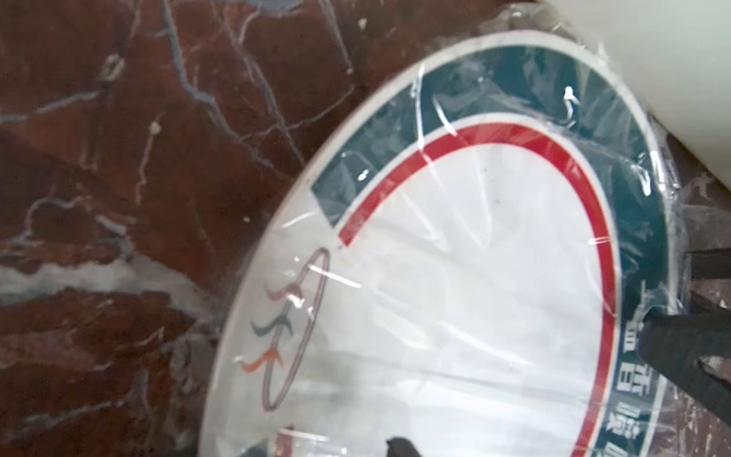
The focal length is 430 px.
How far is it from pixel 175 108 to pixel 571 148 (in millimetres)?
118

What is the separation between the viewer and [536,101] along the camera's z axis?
0.130 meters

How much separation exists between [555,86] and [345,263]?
3.08 inches

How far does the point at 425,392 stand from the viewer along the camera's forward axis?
12.4 cm

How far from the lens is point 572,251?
0.158m

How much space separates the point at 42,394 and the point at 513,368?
0.130 meters

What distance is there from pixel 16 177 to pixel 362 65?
0.263 ft

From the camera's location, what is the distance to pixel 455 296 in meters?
0.127

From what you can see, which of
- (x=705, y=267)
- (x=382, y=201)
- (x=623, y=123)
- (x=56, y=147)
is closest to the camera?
(x=56, y=147)

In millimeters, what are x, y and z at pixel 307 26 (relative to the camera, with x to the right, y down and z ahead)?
(-14, -44, 99)

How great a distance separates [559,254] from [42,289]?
14.7 cm

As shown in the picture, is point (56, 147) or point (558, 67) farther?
point (558, 67)

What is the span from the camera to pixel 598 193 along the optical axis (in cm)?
15.8

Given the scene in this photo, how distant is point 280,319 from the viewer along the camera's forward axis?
92mm

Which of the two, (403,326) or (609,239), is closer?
(403,326)

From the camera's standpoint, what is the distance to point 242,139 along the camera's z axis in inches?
3.63

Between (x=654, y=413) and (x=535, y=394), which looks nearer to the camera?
(x=535, y=394)

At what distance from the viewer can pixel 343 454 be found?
0.109 meters

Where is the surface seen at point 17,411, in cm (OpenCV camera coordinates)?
(-6.6, 3.3, 7.1)

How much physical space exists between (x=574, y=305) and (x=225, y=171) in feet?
0.425

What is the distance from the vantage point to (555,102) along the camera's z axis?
0.439 ft

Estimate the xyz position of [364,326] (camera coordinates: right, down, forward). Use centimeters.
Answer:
(-0.1, 2.3, 10.8)

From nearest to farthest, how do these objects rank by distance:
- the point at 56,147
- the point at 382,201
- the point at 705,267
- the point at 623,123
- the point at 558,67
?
the point at 56,147, the point at 382,201, the point at 558,67, the point at 623,123, the point at 705,267
